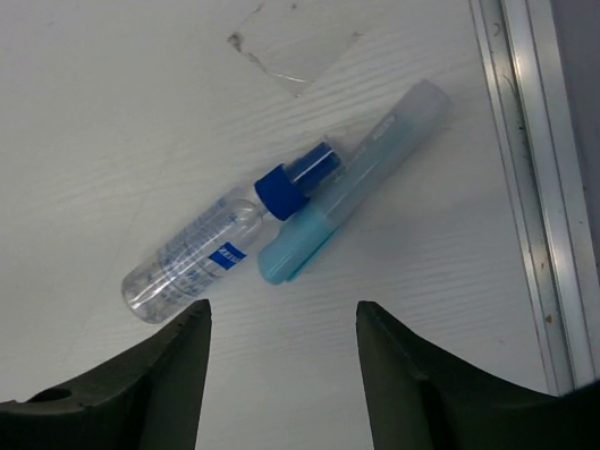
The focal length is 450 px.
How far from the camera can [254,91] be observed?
8.66 inches

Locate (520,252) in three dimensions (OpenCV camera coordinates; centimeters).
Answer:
(10.5, 1.3, 21.4)

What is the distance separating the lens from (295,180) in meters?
0.203

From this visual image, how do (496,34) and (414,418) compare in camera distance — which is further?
(496,34)

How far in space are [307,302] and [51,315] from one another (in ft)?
0.531

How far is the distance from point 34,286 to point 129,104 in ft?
0.424

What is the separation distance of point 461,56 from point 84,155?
0.650 ft

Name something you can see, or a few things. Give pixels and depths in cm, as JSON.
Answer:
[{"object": "blue cap", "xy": [281, 193], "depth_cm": 20.3}, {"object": "pale teal capped marker", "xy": [356, 183], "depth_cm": 20.3}]

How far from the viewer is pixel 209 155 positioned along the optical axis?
0.230 metres

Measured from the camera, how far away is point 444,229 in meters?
0.217

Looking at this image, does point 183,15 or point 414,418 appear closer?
point 414,418

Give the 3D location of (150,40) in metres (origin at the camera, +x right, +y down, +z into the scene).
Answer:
(-0.075, -0.093, 0.224)

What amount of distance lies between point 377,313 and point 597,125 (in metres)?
0.145

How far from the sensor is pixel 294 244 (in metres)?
0.212

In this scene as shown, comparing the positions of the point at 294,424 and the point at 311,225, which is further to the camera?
the point at 294,424

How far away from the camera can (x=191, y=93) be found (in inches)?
8.89

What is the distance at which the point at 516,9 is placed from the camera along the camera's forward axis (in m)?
0.196

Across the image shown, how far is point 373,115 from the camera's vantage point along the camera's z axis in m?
0.212
